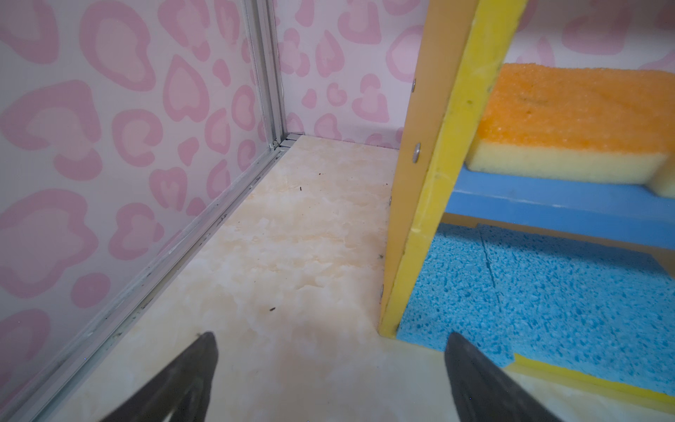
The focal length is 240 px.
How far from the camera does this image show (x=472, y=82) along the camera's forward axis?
0.245ft

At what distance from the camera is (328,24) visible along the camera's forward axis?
0.378 metres

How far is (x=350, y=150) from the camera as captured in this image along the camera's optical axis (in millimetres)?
423

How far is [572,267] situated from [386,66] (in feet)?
1.129

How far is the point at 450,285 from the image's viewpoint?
19.9 centimetres

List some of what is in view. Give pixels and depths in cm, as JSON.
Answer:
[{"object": "blue sponge", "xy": [529, 299], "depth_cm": 19.2}]

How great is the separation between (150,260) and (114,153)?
13.0 cm

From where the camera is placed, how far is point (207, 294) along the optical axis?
0.226 m

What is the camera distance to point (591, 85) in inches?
5.20

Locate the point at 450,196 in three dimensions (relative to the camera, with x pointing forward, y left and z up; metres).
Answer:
(0.103, -0.053, 0.006)

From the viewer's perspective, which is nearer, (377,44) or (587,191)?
(587,191)

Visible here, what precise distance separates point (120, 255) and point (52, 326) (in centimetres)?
7.6

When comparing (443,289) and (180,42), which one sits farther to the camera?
(180,42)

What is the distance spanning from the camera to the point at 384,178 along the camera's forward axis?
360 millimetres

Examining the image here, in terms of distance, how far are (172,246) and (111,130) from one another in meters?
0.149

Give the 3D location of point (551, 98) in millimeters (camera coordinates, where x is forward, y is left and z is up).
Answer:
(119, -113, 53)

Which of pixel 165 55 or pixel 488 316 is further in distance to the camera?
pixel 165 55

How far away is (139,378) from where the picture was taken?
0.581 ft
